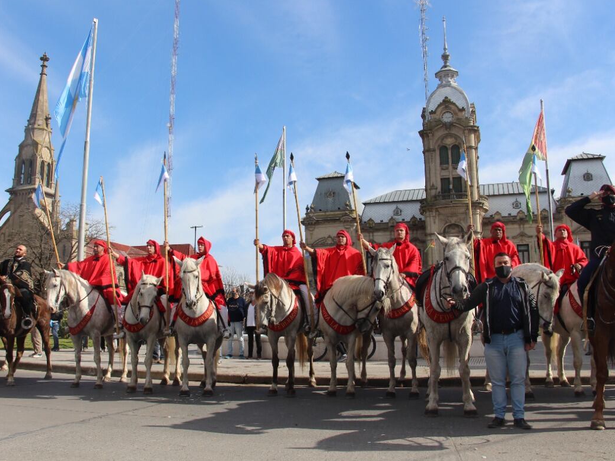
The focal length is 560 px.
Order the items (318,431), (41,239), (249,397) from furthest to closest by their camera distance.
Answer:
(41,239), (249,397), (318,431)

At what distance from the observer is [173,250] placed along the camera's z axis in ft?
40.7

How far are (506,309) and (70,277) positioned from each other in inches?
345

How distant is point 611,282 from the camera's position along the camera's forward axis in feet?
23.6

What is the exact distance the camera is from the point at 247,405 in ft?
29.7

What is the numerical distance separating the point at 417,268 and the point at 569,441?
514cm

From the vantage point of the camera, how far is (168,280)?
1179 cm

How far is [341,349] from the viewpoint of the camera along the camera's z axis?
1567 cm

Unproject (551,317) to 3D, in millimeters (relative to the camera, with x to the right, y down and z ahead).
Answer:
(4221, 1514, 9810)

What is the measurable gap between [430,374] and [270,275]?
11.3ft

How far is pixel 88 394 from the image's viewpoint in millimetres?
10323

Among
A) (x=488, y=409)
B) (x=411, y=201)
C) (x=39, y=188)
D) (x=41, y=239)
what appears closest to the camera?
(x=488, y=409)

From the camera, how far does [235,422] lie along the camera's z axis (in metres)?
7.58

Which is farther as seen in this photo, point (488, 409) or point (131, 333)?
point (131, 333)

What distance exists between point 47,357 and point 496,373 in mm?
10451

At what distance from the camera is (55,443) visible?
6402 millimetres

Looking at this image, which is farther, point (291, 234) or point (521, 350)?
point (291, 234)

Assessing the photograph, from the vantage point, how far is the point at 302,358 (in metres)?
11.3

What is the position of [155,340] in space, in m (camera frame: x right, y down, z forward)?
(-3.09, 2.23, 11.12)

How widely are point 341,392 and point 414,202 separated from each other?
63.2 m

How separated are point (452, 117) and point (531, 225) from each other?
1524cm

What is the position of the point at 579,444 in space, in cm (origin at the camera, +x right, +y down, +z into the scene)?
(295, 233, 618)

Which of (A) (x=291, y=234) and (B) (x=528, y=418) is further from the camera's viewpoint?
(A) (x=291, y=234)
